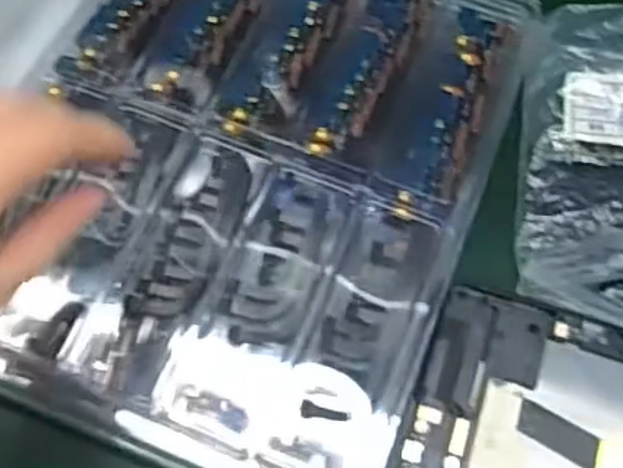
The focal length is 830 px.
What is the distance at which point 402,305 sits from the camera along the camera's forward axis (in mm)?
361

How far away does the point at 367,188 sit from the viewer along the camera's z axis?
1.249 ft

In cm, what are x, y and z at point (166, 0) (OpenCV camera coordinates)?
(-7.4, -12.0, 42.1)

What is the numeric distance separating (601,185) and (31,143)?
263 millimetres

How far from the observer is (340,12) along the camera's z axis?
16.42 inches

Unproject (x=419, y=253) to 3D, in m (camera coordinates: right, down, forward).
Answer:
(0.048, 0.008, 0.368)

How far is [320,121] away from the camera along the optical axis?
1.294 ft

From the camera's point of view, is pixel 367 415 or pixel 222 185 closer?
pixel 367 415

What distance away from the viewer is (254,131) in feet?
1.284

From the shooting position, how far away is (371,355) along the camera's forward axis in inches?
13.96

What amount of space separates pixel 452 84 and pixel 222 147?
0.117 meters

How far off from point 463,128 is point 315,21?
0.311ft

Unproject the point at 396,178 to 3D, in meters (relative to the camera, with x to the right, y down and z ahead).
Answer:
(0.040, -0.026, 0.382)

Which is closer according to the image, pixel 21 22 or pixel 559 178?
pixel 559 178

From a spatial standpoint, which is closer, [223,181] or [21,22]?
[223,181]

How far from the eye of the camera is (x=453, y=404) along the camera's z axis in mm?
344

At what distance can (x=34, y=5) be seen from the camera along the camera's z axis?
450 millimetres

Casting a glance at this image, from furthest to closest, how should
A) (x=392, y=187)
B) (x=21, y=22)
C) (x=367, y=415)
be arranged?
1. (x=21, y=22)
2. (x=392, y=187)
3. (x=367, y=415)

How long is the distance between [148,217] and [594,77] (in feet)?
0.749

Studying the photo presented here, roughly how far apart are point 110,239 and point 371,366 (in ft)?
0.412

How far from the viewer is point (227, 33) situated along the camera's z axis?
0.414 metres

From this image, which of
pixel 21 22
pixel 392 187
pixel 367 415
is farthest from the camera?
pixel 21 22

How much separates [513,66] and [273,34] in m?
0.123
